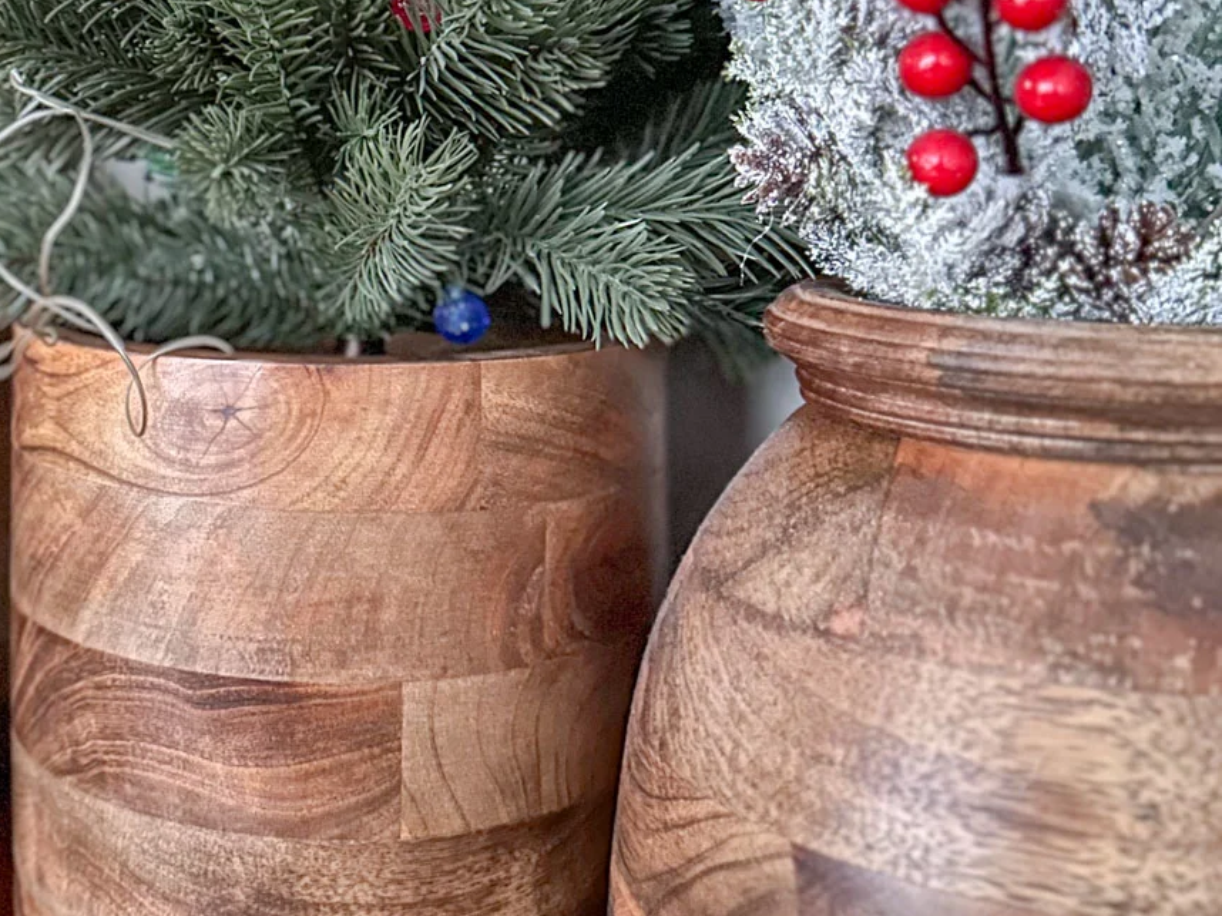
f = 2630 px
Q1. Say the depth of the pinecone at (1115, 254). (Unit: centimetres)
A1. 61.7 centimetres

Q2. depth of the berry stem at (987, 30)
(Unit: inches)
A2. 23.0 inches

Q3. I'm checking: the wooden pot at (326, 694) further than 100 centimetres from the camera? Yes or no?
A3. No

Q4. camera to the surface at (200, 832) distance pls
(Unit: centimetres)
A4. 73.3 centimetres

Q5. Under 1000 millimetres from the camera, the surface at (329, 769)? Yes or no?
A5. Yes

